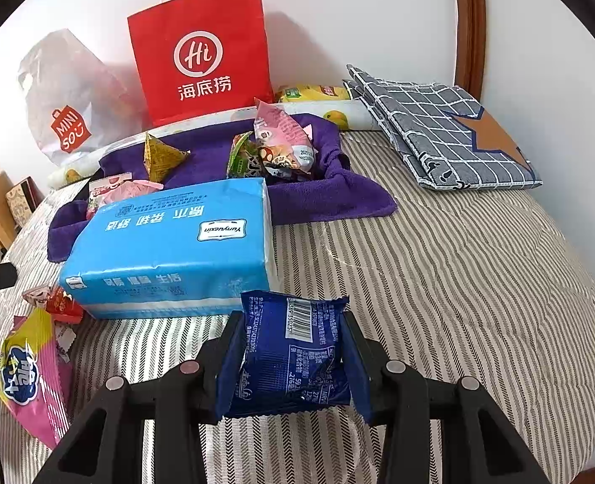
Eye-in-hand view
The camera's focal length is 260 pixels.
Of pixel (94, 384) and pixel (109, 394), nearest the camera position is pixel (109, 394).
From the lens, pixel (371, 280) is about 0.18 metres away.
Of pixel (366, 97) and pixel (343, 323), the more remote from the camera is pixel (366, 97).
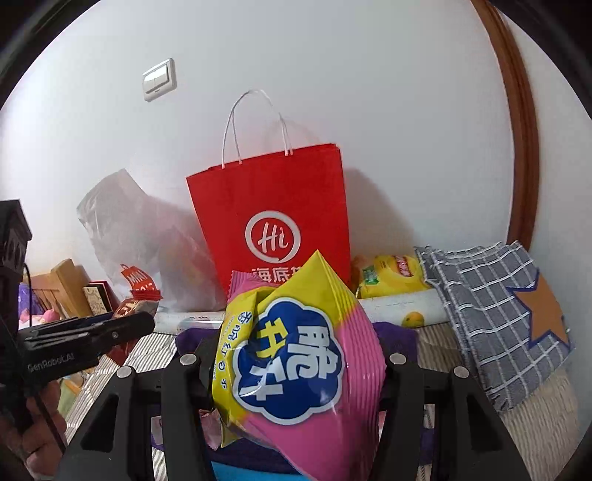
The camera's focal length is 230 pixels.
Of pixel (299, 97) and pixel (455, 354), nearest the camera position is pixel (455, 354).
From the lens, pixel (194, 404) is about 0.06 metres away.
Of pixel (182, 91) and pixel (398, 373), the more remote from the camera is pixel (182, 91).
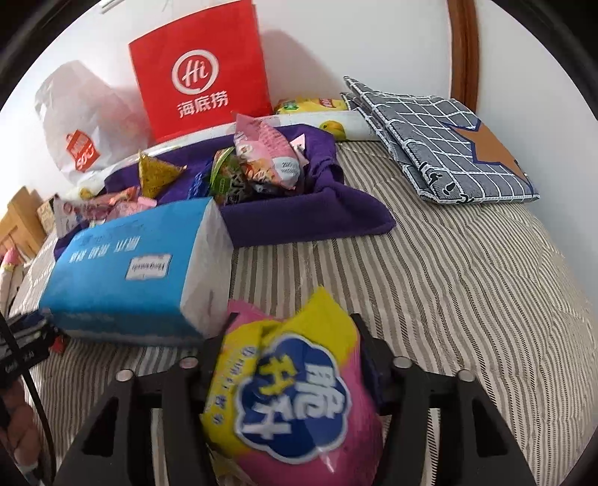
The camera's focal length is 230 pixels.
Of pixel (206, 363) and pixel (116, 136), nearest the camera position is pixel (206, 363).
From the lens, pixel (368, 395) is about 0.07 metres away.
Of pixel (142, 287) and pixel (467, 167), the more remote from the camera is pixel (467, 167).
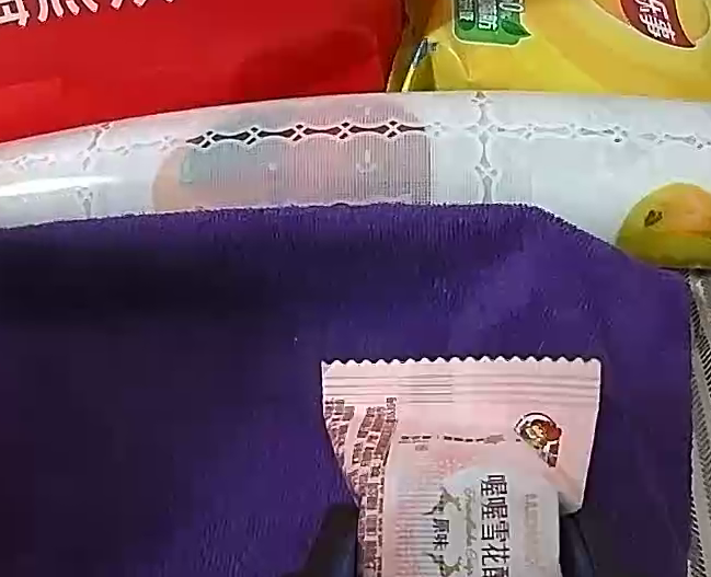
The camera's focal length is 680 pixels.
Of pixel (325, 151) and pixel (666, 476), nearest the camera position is pixel (666, 476).
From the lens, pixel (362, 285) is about 0.19 metres away.
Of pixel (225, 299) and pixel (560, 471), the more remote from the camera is pixel (225, 299).
